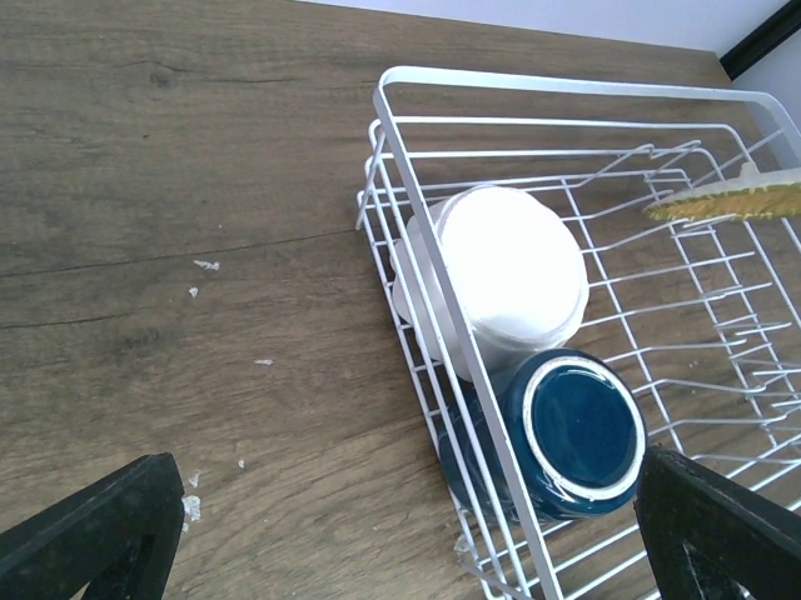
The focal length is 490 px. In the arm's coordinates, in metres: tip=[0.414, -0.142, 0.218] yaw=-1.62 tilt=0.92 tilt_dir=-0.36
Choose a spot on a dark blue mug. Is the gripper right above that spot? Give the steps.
Dark blue mug: at (571, 415)
Spot straight below the gripper: (267, 511)
Gap right in the picture ~ 0.130 m
Gap up in the picture ~ 0.042 m
Picture right, in the arm's axes = (cos(yaw), sin(yaw)) = (cos(-1.62), sin(-1.62)) = (-0.049, -0.999)
Picture up, in the arm's axes = (-sin(yaw), cos(yaw)) = (0.999, -0.049)
Move = gap right * picture right + gap up * picture up = 0.130 * (-0.049, -0.999) + 0.042 * (0.999, -0.049) = (0.036, -0.132) m
Goal = tip + move = (0.414, -0.142) + (0.036, -0.132) = (0.450, -0.274) m
Length of the move = sqrt(0.036**2 + (-0.132)**2) = 0.137 m
Lined up (within 0.02 m)? 0.137 >= 0.02, so no
